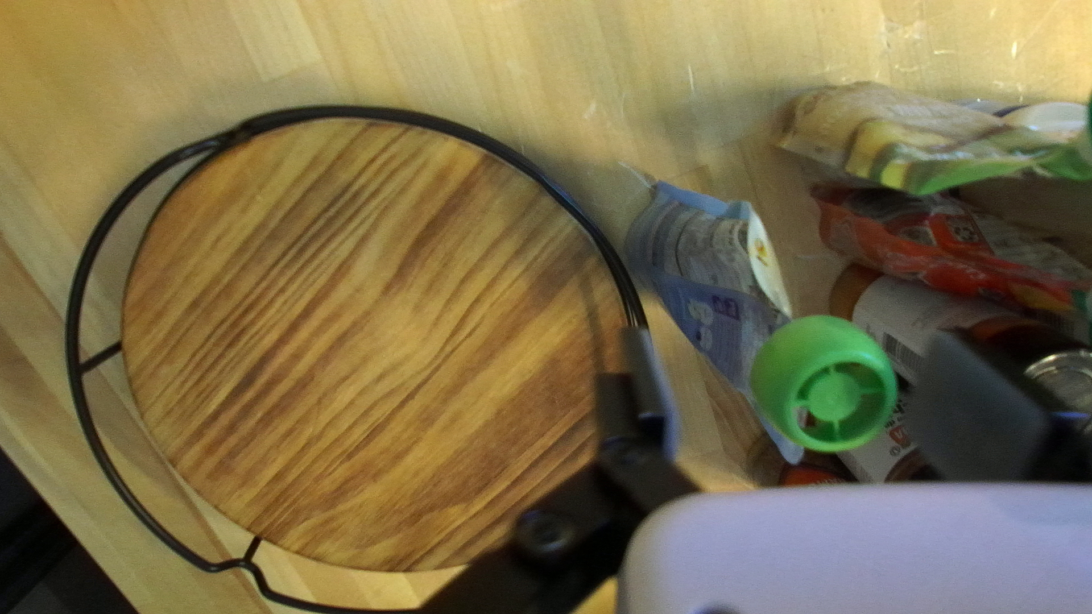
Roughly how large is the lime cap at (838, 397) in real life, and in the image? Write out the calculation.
Physical size ≈ 3.3 cm
Edge pixels: (773, 333), (875, 434)
Size in the image = √((875 − 773)² + (434 − 333)²) = 144 px
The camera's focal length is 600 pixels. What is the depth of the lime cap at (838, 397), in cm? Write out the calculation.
Depth = focal length × physical size / size in the image = 600 × 3.3 / 144 = 13.8 cm
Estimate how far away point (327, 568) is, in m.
0.34
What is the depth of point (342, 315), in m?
0.26
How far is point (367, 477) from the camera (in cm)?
29.1
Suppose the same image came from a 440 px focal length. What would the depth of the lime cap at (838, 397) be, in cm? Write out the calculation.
Depth = focal length × physical size / size in the image = 440 × 3.3 / 144 = 10.1 cm
